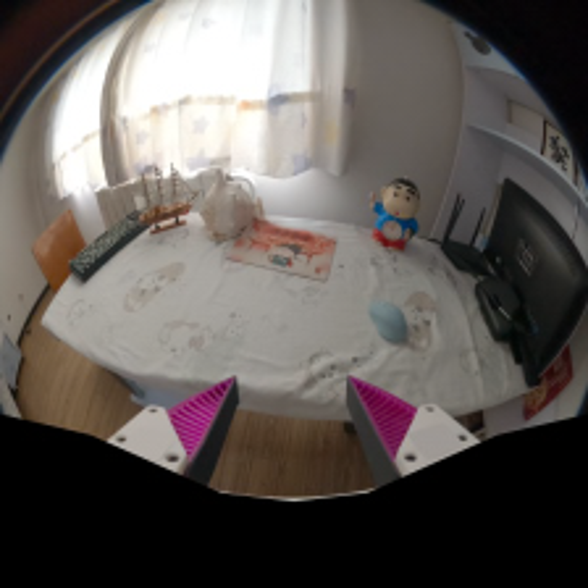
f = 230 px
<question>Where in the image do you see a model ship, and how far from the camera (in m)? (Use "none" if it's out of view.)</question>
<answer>(164, 200), 0.617 metres</answer>
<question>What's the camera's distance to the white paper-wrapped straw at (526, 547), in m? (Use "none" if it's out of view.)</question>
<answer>none</answer>
